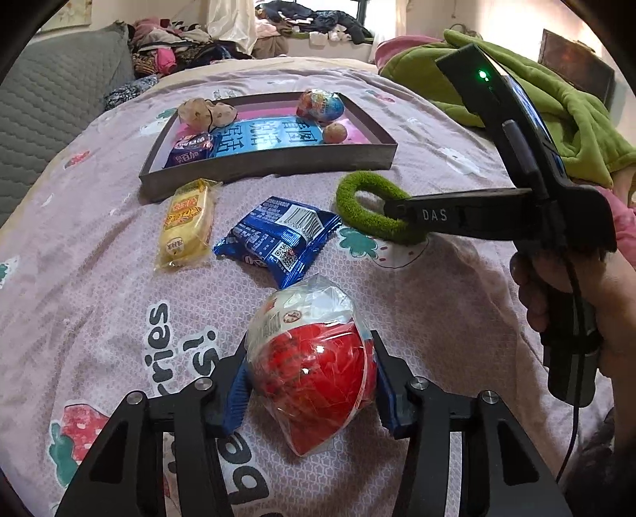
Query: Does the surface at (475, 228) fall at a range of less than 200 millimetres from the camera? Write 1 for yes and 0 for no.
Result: 1
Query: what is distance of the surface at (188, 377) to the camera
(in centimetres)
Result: ~11.7 centimetres.
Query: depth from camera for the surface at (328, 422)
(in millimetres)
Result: ~71 millimetres.
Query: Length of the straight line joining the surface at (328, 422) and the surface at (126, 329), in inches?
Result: ~5.9 inches.
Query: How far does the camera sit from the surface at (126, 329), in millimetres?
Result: ~131 millimetres.
